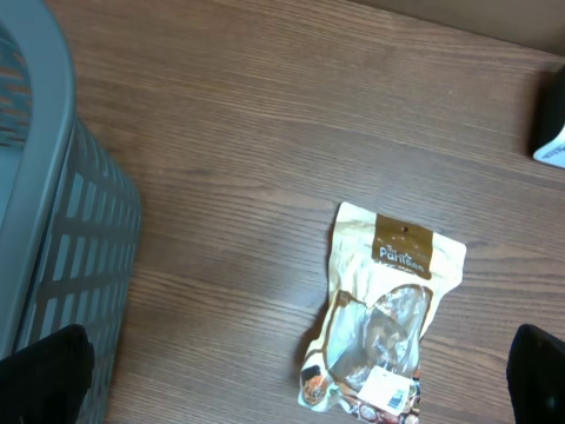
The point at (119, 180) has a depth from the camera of 0.309 meters.
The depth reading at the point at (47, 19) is 0.164 meters.
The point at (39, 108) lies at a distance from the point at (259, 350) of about 0.335 meters.
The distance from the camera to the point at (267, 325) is 0.423 meters.
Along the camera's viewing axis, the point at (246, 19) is 0.470 meters out.
